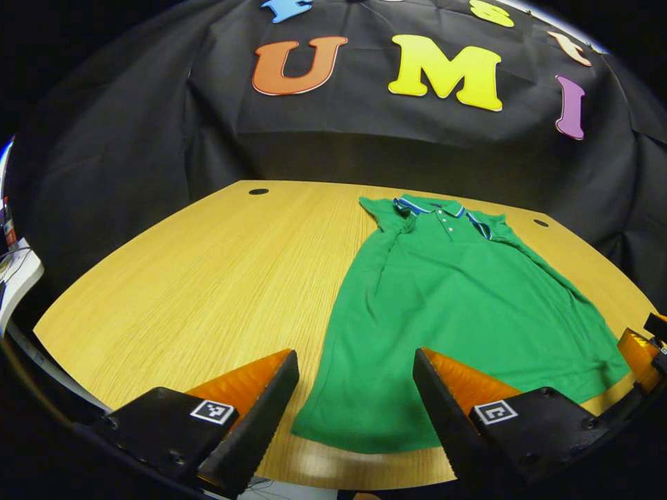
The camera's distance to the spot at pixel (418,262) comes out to 28.6 cm.
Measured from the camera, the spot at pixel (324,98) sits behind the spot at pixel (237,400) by 42.1 cm.
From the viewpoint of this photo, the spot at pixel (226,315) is 20.6 cm away.
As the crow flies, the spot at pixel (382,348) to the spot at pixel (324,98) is 66.8 cm.
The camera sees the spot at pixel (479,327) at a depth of 17.9 cm.
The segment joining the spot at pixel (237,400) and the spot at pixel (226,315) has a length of 14.8 cm.
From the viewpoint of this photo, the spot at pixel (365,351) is 17.3 cm away.
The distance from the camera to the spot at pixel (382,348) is 17.4 cm.
